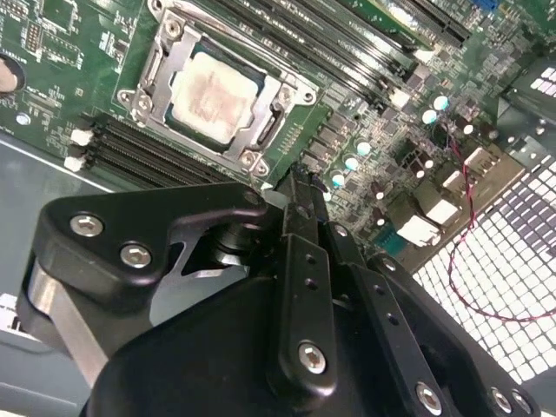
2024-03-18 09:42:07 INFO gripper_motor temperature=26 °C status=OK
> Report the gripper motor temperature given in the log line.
The log line gives the gripper motor temperature as 26 °C.
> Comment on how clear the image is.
The image is a little soft and grainy, but the main parts are still easy to make out.
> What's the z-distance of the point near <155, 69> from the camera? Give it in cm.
roughly 19.1 cm
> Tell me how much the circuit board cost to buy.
The photo can't show what the circuit board cost, so I can't tell.
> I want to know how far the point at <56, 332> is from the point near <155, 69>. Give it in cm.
roughly 15.7 cm
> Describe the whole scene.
A black gripper with metal screws reaches over a green circuit board with a processor in a metal socket frame and several long memory slots. A thin red and dark wire curves down the right side, next to a white grid-like surface. A smooth grey surface shows along the left side.
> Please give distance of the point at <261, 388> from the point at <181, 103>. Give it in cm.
roughly 17.4 cm
